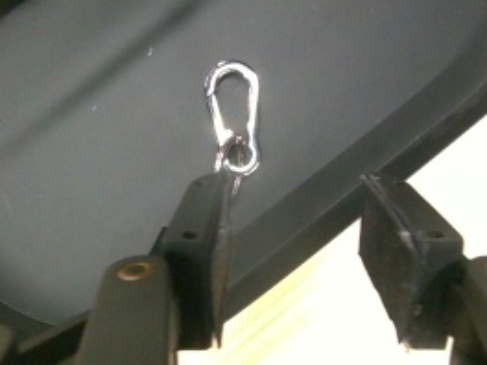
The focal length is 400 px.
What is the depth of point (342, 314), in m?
0.183
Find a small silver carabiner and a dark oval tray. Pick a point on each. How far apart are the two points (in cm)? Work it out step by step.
Small silver carabiner: at (227, 67), depth ≈ 17.1 cm
Dark oval tray: at (41, 59), depth ≈ 16.2 cm
Difference across the image ≈ 7.5 cm
Depth difference = 17.1 − 16.2 = 0.9 cm
Distance = √(difference across the image² + depth difference²) = √(7.5² + 0.9²) = 7.6 cm
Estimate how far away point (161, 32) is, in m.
0.168
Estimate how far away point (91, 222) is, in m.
0.167
